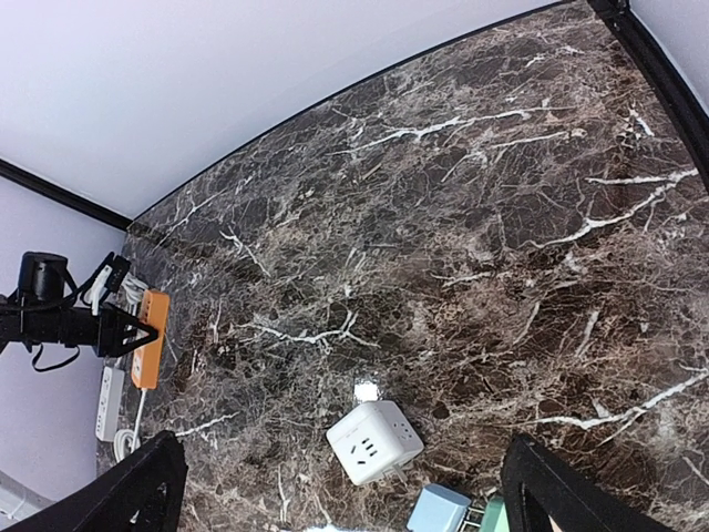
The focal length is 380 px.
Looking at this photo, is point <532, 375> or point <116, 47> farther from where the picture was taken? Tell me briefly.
For point <532, 375> versus point <116, 47>, the deeper object is point <116, 47>.

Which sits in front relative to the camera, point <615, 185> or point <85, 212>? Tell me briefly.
Of point <615, 185> and point <85, 212>, the shallower in depth is point <615, 185>.

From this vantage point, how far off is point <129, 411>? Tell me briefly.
The z-distance from the camera to point <129, 411> is 63.3 centimetres.

